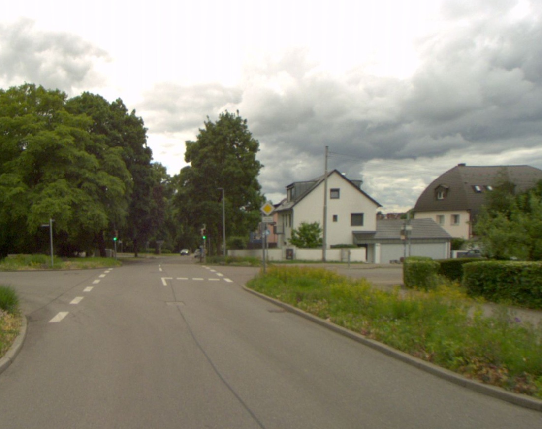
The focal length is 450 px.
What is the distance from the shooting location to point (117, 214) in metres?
36.1

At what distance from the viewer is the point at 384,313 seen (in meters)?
10.00

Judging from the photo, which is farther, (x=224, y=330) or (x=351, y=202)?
(x=351, y=202)

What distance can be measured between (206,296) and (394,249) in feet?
114

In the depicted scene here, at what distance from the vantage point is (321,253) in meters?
39.4

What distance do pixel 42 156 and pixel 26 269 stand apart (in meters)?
15.1

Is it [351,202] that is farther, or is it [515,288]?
[351,202]

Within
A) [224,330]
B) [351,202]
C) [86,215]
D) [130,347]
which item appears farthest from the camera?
[351,202]

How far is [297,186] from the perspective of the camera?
50.6 m

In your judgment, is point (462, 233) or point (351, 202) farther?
point (462, 233)

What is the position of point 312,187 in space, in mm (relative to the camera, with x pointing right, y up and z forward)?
(3598, 2784, 50720)

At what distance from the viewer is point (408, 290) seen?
66.9ft

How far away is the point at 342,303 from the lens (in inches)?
420

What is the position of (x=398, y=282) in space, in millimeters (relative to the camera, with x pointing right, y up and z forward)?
(6031, -3552, 25216)

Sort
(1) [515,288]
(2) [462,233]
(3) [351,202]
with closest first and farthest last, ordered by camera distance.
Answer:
(1) [515,288] → (3) [351,202] → (2) [462,233]

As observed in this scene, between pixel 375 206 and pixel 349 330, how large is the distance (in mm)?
40139

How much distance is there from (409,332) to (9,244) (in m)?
53.3

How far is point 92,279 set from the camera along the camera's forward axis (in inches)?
781

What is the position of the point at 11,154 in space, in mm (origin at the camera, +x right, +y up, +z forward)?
(-22631, 5566, 35465)

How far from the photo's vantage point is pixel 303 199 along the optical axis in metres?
47.3

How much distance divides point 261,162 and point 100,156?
15.0 m

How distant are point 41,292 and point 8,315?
6.55 meters

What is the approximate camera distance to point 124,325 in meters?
9.39
